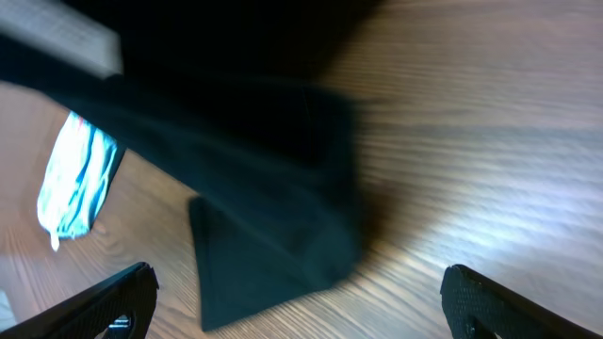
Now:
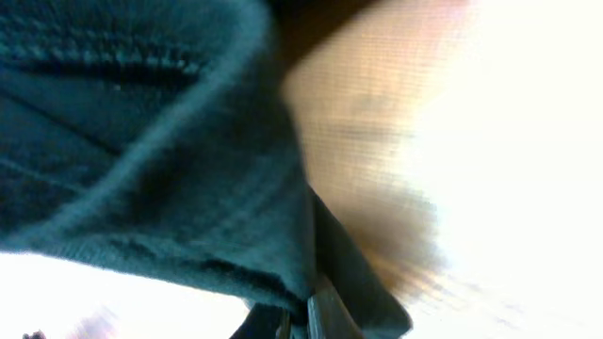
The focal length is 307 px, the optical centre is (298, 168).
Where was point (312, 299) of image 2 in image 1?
on the gripper
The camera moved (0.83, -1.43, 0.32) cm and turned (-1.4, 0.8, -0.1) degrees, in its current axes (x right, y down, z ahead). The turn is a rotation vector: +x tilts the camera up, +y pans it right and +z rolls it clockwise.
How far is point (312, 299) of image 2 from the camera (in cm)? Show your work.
Match in image 1: it moves with the camera, so can't triangulate
Depth by eye ≈ 6.8 cm
